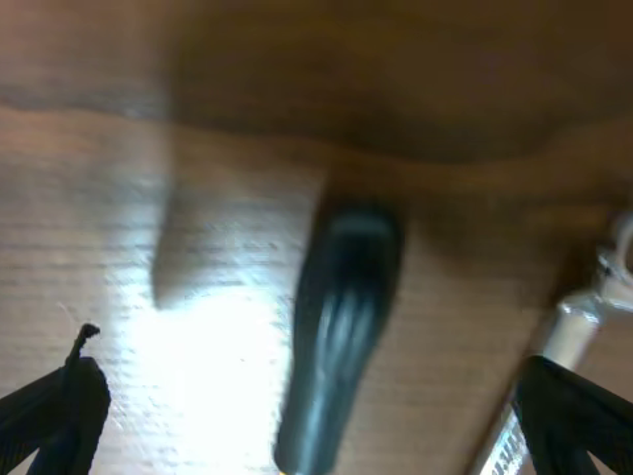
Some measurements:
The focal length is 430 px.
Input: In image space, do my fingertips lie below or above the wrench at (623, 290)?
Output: Below.
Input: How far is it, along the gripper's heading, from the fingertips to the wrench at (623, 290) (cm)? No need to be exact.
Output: 2 cm.
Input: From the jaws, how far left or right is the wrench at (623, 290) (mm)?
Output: Right: 80 mm.
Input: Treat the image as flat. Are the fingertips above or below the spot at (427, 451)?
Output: Above.
